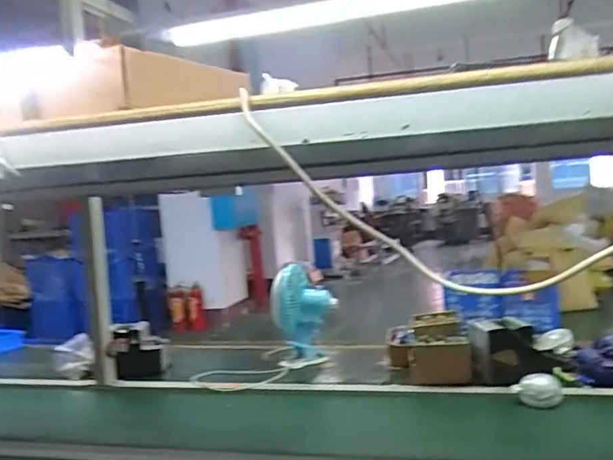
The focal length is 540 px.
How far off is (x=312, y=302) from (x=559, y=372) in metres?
0.688

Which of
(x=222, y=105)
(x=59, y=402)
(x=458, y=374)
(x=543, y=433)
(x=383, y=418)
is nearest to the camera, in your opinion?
(x=222, y=105)

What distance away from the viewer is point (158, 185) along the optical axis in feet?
4.355

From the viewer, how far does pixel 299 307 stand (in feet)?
5.057

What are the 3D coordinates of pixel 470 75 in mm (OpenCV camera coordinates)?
(158, -148, 505)

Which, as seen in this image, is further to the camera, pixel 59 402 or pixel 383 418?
pixel 59 402

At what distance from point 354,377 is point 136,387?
58.9cm

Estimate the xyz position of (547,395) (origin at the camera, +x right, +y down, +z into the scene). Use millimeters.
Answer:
(529, 363, 1115)

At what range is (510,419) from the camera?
108.3cm

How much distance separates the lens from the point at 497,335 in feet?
4.025

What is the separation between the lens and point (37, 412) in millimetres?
1458

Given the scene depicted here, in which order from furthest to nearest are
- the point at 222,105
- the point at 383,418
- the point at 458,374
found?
the point at 458,374 → the point at 383,418 → the point at 222,105

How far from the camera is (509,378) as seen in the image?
4.049 feet

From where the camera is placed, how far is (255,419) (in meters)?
1.255

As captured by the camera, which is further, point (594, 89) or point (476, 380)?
point (476, 380)

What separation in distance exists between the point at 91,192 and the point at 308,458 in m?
0.830

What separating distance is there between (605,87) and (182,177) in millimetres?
984

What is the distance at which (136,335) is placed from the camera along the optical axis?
1.585 meters

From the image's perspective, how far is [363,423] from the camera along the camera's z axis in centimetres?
117.6

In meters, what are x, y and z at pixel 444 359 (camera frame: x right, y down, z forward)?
(0.354, 0.332, 1.333)

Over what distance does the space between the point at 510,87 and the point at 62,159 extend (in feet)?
1.619

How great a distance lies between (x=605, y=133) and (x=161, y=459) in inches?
41.07

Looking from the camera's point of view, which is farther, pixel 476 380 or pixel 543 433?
pixel 476 380
